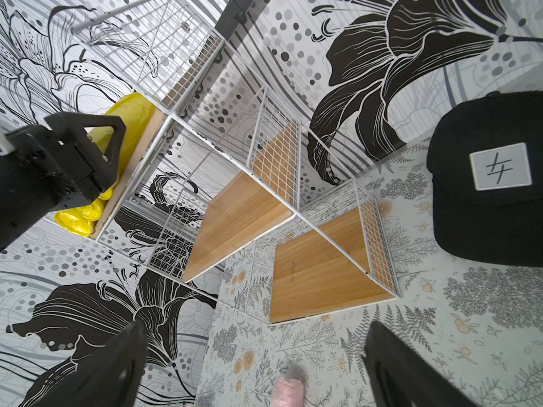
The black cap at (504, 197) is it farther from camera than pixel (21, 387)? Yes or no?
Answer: no
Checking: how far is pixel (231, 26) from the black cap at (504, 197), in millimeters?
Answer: 453 mm
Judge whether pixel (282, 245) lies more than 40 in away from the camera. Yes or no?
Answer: no
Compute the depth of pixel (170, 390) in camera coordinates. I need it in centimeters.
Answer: 63.7 cm
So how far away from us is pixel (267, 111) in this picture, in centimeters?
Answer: 51.8 cm
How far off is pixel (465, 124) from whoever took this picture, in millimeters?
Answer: 335 mm
